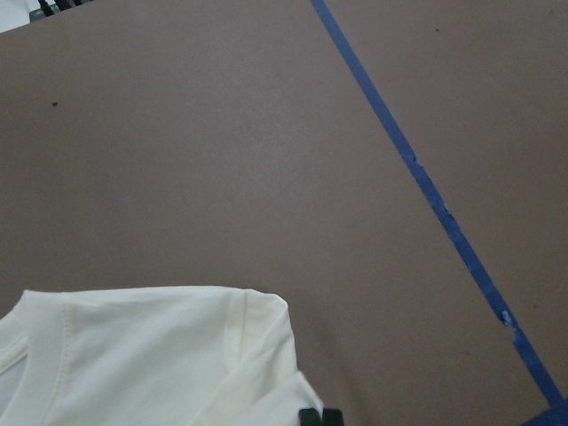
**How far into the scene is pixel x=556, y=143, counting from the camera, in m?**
0.297 meters.

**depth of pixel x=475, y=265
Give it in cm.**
26.7 centimeters.

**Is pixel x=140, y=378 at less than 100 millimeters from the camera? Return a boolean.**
False

